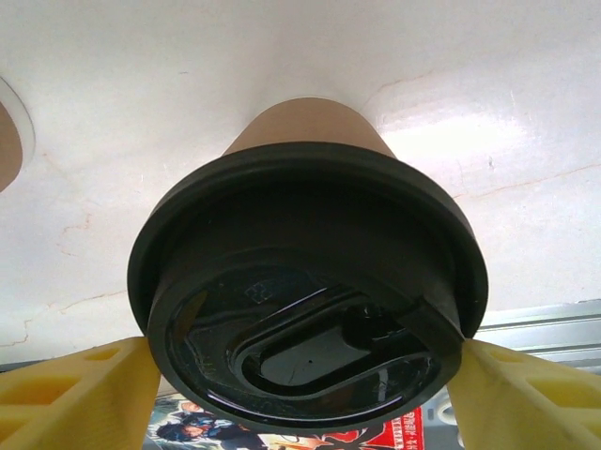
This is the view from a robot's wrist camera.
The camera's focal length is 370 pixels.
width of the black plastic sip lid in scene (meters): 0.086
